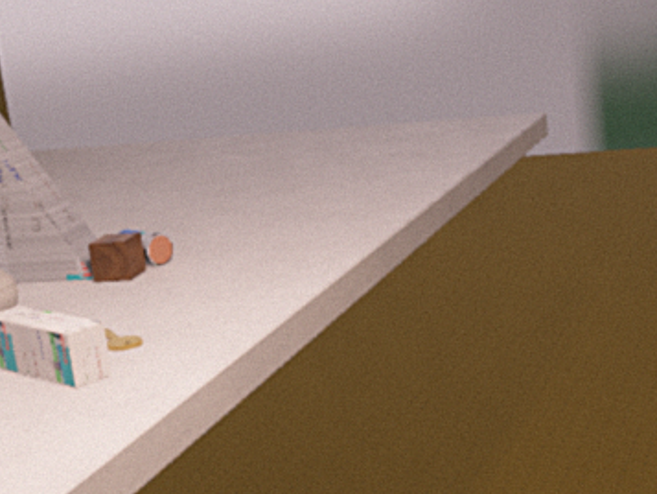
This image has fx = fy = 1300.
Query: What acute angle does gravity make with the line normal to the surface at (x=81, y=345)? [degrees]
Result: about 90°
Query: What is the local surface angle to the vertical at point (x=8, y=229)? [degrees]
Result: about 0°
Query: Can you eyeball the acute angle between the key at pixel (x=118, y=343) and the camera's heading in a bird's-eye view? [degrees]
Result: about 27°
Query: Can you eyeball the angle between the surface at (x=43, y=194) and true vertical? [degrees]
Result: about 32°
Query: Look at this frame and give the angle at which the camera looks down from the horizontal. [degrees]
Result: about 12°
